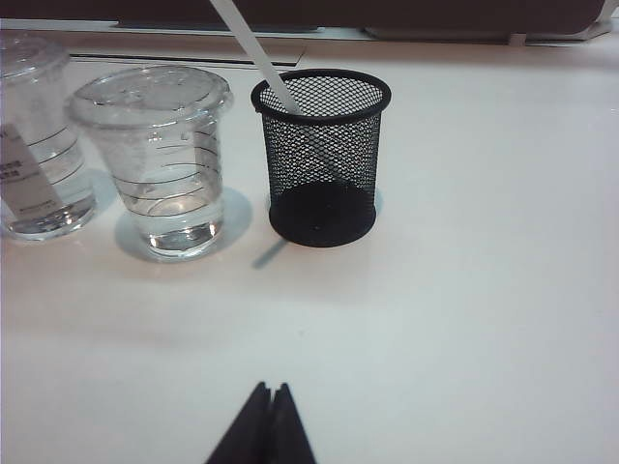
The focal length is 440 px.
Question: For this image, determine the depth of the spot at pixel column 249, row 335. In cm, please. Roughly is fine. Return JSON.
Answer: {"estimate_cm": 25}

Question: closer one? the spot at pixel column 150, row 425 / the spot at pixel column 255, row 130
Return JSON.
Answer: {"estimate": "spot at pixel column 150, row 425"}

Question: depth from camera for the spot at pixel column 70, row 439
In cm, please. Roughly is fine. Return JSON.
Answer: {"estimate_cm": 21}

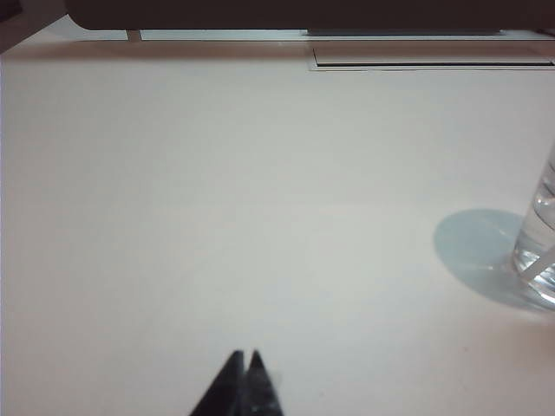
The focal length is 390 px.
Question: For this image, determine the depth of the large coffee cup near column 539, row 251. In cm, please. Roughly is fine. Return JSON.
Answer: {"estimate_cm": 25}

Question: closer one? the spot at pixel column 461, row 387 / the spot at pixel column 361, row 50
Return JSON.
Answer: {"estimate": "spot at pixel column 461, row 387"}

Question: depth from camera for the spot at pixel column 500, row 172
In cm, please. Roughly is fine. Return JSON.
Answer: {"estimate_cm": 38}

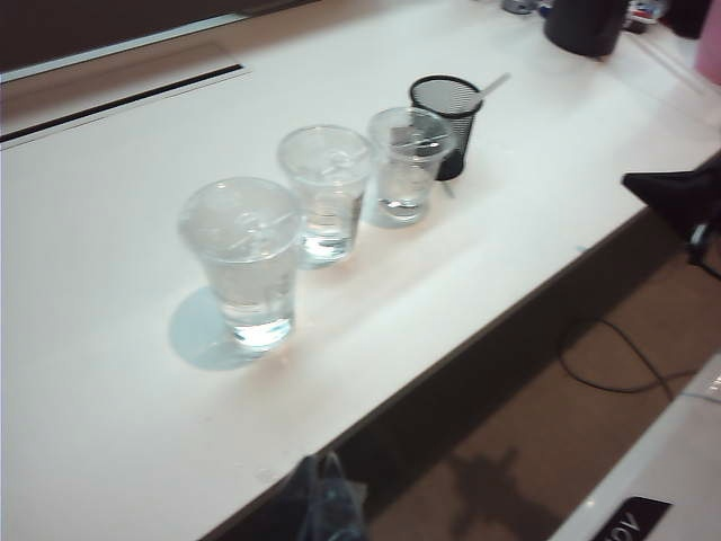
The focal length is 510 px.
Question: For this image, determine the depth of the spot at pixel column 331, row 96. In cm, please. Roughly is fine. Return JSON.
Answer: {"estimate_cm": 78}

Question: closer one? the spot at pixel column 381, row 219 / the spot at pixel column 399, row 449
Return JSON.
Answer: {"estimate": "spot at pixel column 381, row 219"}

Question: depth from camera for the spot at pixel column 215, row 117
In cm, please. Roughly is fine. Return JSON.
Answer: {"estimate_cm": 72}

